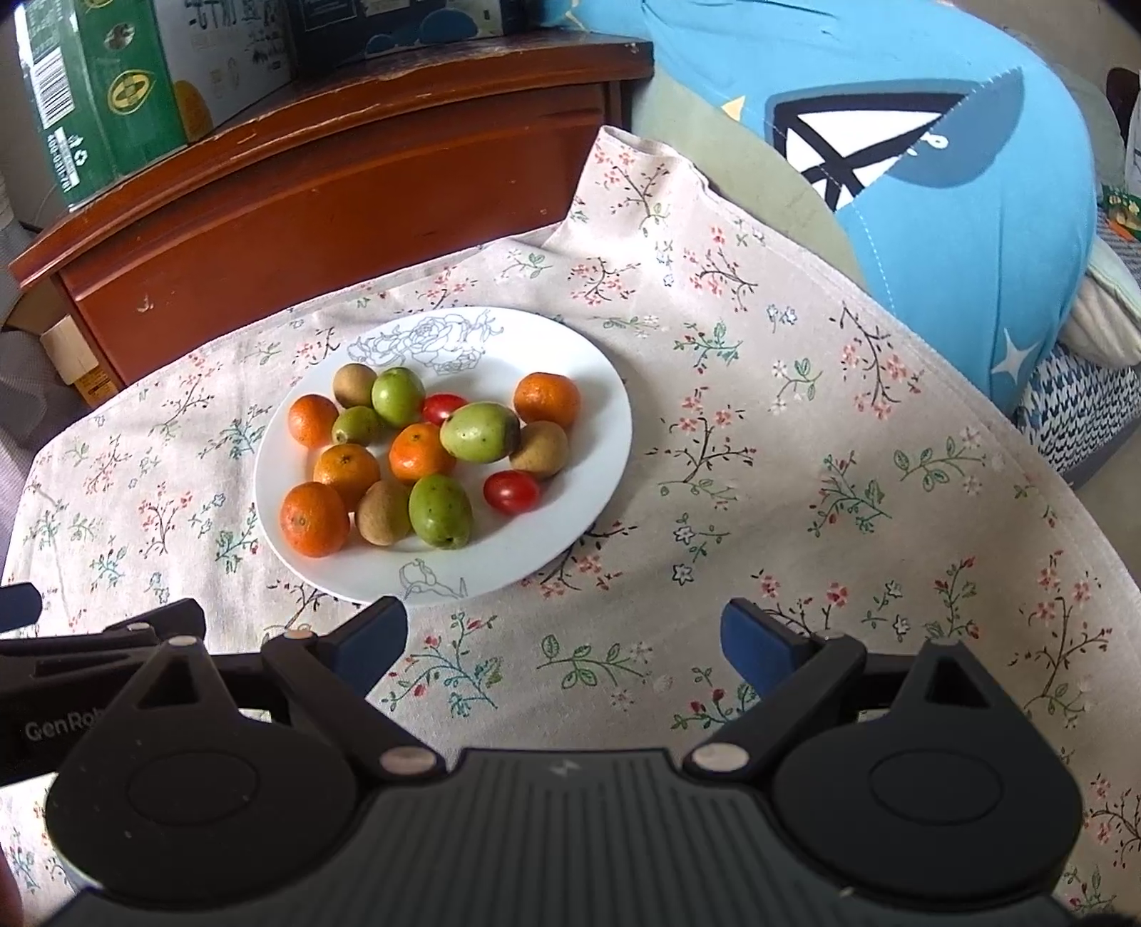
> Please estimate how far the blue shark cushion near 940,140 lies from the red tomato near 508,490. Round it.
9 inches
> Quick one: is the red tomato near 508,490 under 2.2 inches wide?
yes
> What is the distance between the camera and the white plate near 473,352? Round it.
13 inches
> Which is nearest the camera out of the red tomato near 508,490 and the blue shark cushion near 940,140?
the blue shark cushion
